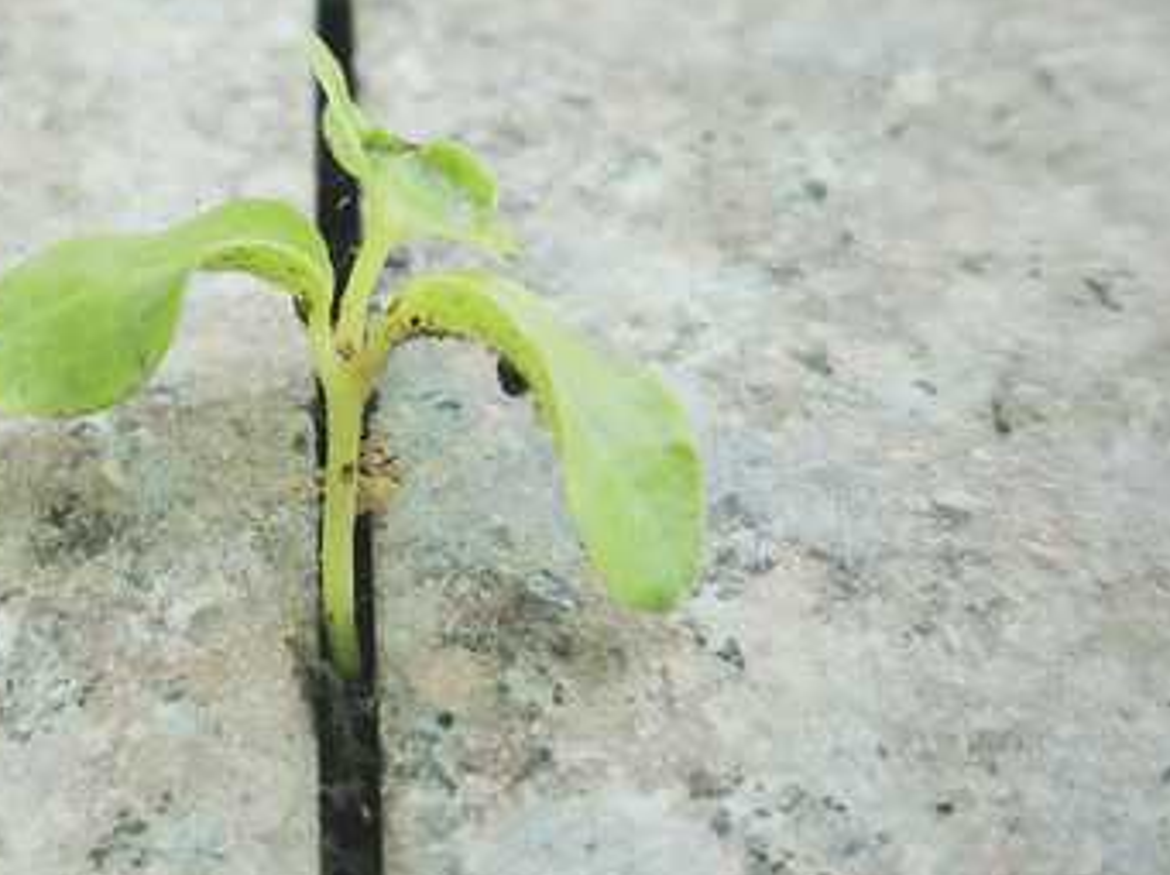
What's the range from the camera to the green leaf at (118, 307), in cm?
The camera is 11.1 centimetres from the green leaf at (118, 307).
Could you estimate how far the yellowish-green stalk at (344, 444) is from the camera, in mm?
Approximately 119 millimetres.
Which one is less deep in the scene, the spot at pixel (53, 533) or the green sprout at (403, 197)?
the green sprout at (403, 197)
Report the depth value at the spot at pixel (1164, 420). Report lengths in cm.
It's about 13.7 centimetres away.
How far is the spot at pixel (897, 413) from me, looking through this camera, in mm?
It's roughly 137 millimetres from the lens.
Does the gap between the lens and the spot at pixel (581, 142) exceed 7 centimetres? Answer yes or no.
Yes.
